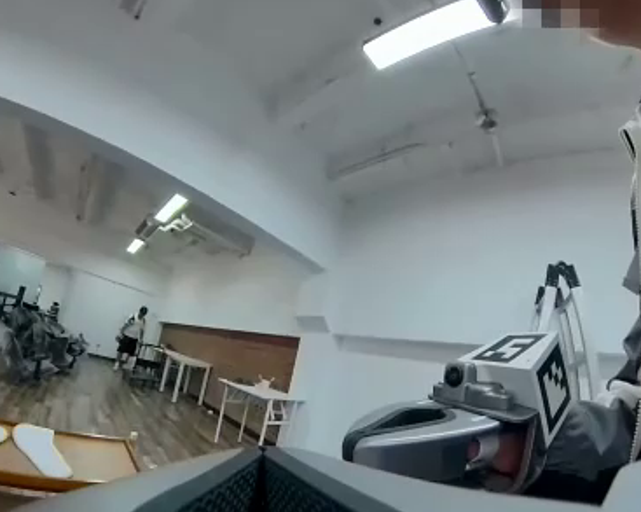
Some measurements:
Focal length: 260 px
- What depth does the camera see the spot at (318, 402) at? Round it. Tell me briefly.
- 2.3 meters.
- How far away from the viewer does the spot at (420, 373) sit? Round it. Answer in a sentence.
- Its depth is about 2.1 meters.
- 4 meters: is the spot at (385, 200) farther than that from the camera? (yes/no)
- no
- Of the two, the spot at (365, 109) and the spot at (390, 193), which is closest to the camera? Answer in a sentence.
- Pretty sure it's the spot at (365, 109).
